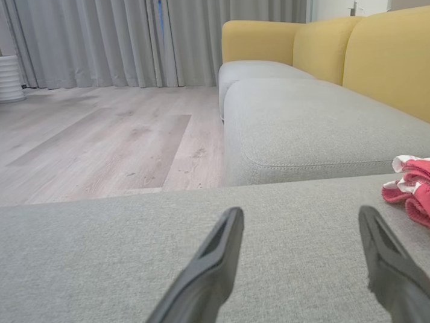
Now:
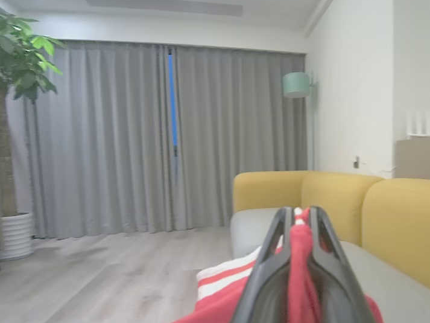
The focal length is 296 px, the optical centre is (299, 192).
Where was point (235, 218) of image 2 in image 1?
[223, 68]
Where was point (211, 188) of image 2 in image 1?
[200, 42]
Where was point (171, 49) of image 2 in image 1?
out of view
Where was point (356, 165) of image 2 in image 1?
[352, 12]
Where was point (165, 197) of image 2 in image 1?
[153, 50]
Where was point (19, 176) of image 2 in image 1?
out of view
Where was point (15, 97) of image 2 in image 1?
out of view
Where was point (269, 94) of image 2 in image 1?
out of view
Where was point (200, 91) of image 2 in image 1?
out of view
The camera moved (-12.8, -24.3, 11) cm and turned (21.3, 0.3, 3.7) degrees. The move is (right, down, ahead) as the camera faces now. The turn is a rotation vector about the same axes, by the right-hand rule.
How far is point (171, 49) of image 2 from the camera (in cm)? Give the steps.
Match in image 1: out of view, so can't triangulate
Estimated depth ≈ 314.1 cm
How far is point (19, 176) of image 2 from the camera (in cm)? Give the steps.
Match in image 1: out of view, so can't triangulate
Estimated depth ≈ 276.5 cm
